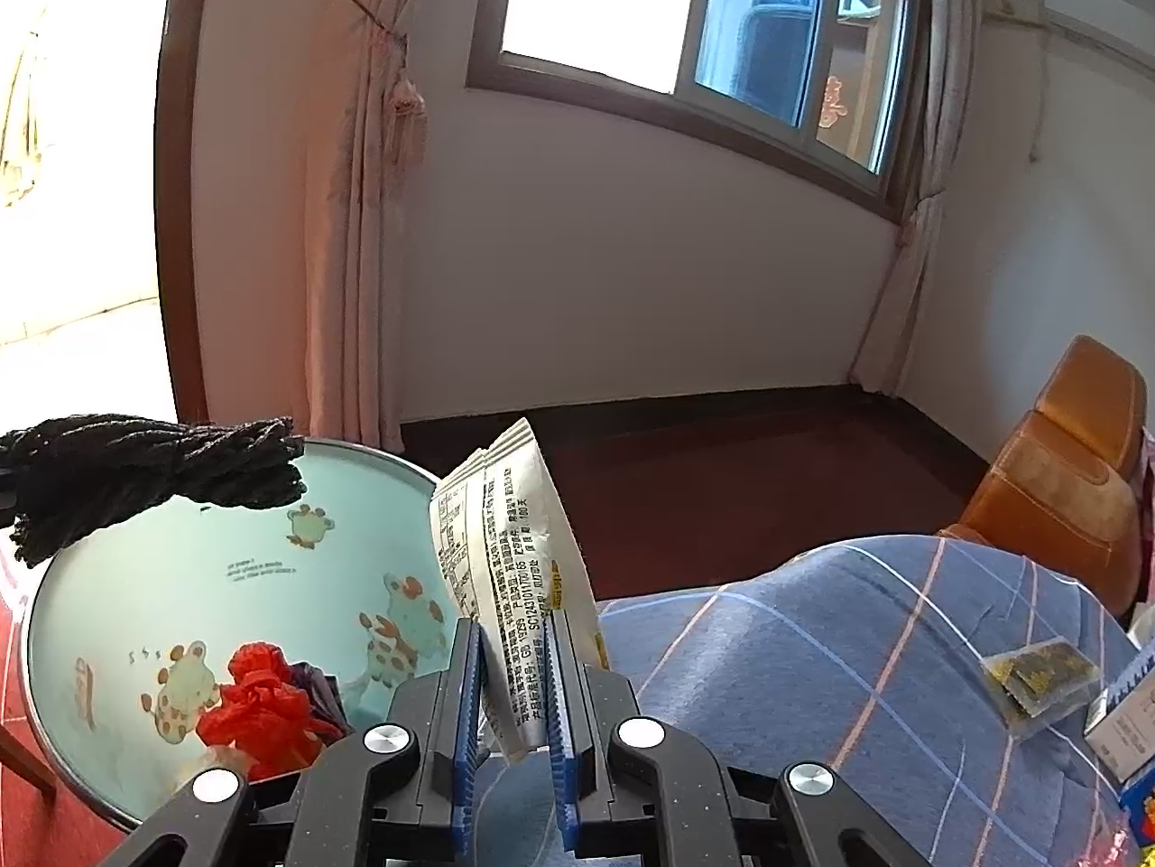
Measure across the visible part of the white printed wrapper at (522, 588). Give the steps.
Real size: about 3.2 cm
Edges: (458, 609), (585, 568)
Apparent size = sqrt((585 - 458)^2 + (609 - 568)^2) = 133 px
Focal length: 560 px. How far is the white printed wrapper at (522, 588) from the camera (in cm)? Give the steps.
Distance from the camera = focal length * real size / apparent size = 560 * 3.2 / 133 = 13.5 cm
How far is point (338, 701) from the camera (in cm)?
34.6
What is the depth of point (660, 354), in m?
1.492
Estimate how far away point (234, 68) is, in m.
0.633
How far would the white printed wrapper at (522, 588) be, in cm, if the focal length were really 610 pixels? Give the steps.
Distance from the camera = focal length * real size / apparent size = 610 * 3.2 / 133 = 14.7 cm
